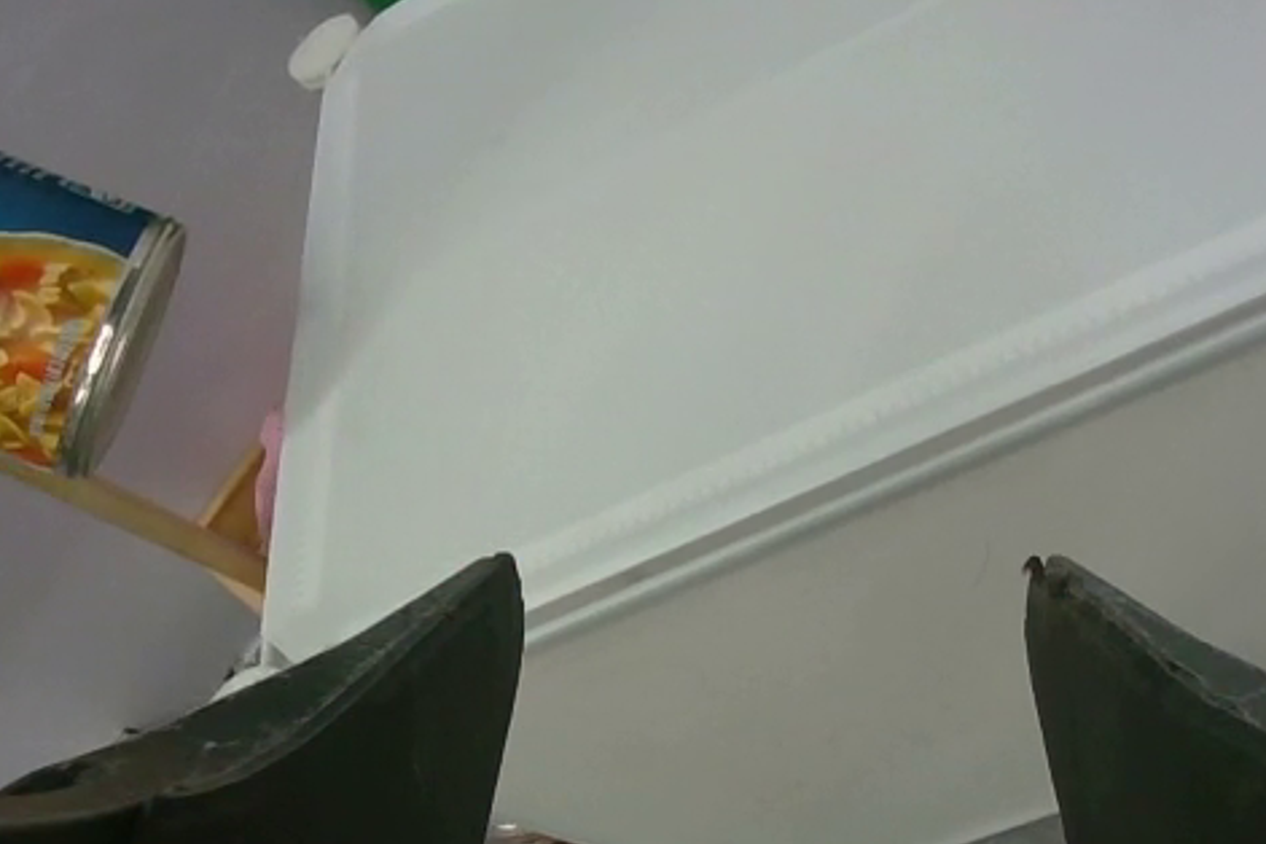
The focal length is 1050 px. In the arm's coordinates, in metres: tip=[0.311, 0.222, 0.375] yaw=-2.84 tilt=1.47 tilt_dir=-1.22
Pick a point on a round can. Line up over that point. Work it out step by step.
Round can: at (49, 275)
Spot straight below the gripper: (898, 710)
Offset right in the image ≈ -0.204 m
Offset up in the image ≈ 0.128 m
Image right, in the arm's axes = (cos(yaw), sin(yaw)) = (cos(-2.84), sin(-2.84)) = (-0.955, -0.297)
Image up, in the arm's axes = (-sin(yaw), cos(yaw)) = (0.297, -0.955)
Move = offset right × image right + offset up × image up = -0.204 × (-0.955, -0.297) + 0.128 × (0.297, -0.955) = (0.233, -0.062) m
Target = tip + move = (0.311, 0.222) + (0.233, -0.062) = (0.544, 0.160) m
Distance to move = √(0.233² + (-0.062)²) = 0.241 m
Lined up before the move (within 0.02 m)? 0.241 ≥ 0.02, so no
